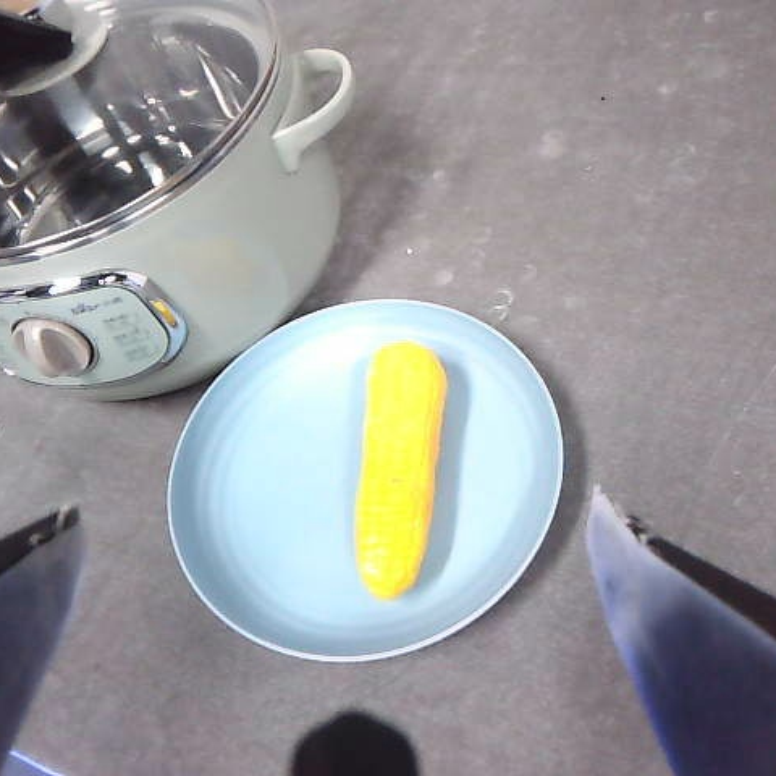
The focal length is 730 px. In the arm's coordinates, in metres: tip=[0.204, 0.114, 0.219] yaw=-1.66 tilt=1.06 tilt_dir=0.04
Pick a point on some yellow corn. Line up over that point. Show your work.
Yellow corn: pixel (401, 466)
Going straight down, the gripper lands at: (455, 769)
Error right in the image: about -0.010 m
Error up in the image: about 0.118 m
Image right, in the arm's axes = (cos(yaw), sin(yaw)) = (cos(-1.66), sin(-1.66)) = (-0.089, -0.996)
Image up, in the arm's axes = (-sin(yaw), cos(yaw)) = (0.996, -0.089)
Move = error right * image right + error up * image up = -0.010 * (-0.089, -0.996) + 0.118 * (0.996, -0.089) = (0.118, -0.001) m
New position = tip + move = (0.204, 0.114) + (0.118, -0.001) = (0.322, 0.113) m
Length of the move = sqrt(0.118^2 + (-0.001)^2) = 0.118 m
Lined up already (within 0.02 m)? 0.118 >= 0.02, so no
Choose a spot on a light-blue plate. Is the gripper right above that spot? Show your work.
Light-blue plate: pixel (251, 484)
Going straight down, the gripper lands at: (455, 769)
Error right in the image: about -0.096 m
Error up in the image: about 0.139 m
Image right, in the arm's axes = (cos(yaw), sin(yaw)) = (cos(-1.66), sin(-1.66)) = (-0.089, -0.996)
Image up, in the arm's axes = (-sin(yaw), cos(yaw)) = (0.996, -0.089)
Move = error right * image right + error up * image up = -0.096 * (-0.089, -0.996) + 0.139 * (0.996, -0.089) = (0.147, 0.083) m
New position = tip + move = (0.204, 0.114) + (0.147, 0.083) = (0.351, 0.197) m
Length of the move = sqrt(0.147^2 + 0.083^2) = 0.169 m
Lined up (within 0.02 m)? 0.169 >= 0.02, so no
